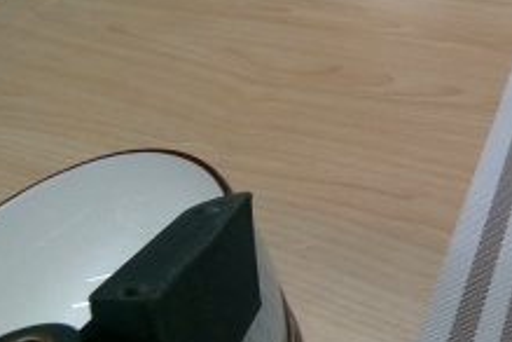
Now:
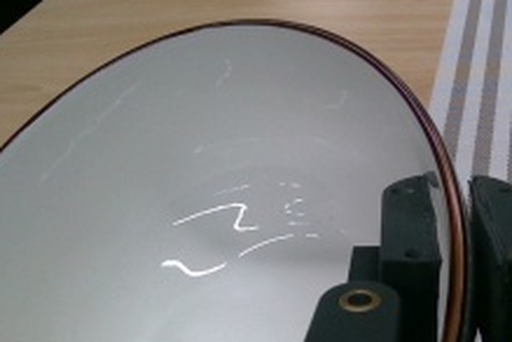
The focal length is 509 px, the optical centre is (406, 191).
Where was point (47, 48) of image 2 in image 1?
out of view
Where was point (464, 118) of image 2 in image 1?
out of view
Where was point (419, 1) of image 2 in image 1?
out of view
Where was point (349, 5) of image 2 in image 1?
out of view
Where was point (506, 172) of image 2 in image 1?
out of view
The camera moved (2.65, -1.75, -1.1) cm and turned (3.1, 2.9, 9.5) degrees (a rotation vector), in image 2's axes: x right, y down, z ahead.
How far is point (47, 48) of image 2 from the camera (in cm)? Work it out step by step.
In image 1: out of view, so can't triangulate
Depth: about 52.5 cm
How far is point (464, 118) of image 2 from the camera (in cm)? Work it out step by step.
In image 1: out of view, so can't triangulate
Depth: about 36.0 cm
